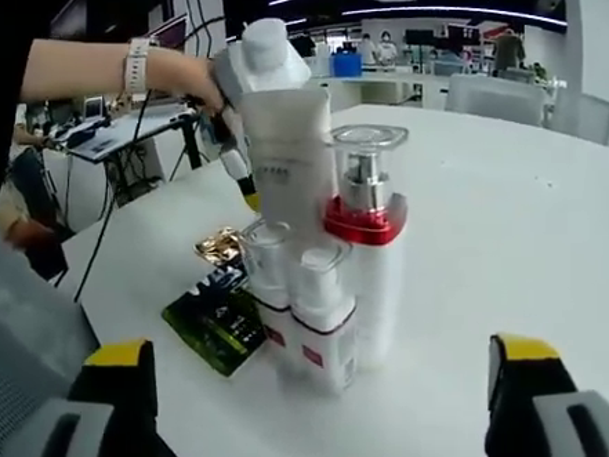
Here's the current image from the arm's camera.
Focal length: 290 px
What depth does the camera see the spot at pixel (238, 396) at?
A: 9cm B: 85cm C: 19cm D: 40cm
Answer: C: 19cm
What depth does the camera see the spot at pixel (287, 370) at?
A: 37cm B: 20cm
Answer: B: 20cm
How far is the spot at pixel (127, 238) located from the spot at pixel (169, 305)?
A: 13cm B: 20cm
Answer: B: 20cm
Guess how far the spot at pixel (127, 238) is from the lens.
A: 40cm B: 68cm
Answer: A: 40cm
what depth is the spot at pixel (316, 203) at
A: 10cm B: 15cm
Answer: B: 15cm
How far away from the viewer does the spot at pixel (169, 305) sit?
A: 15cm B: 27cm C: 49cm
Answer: B: 27cm
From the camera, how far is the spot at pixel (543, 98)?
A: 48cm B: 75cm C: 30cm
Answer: B: 75cm
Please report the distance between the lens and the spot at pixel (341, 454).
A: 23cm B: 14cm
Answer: B: 14cm
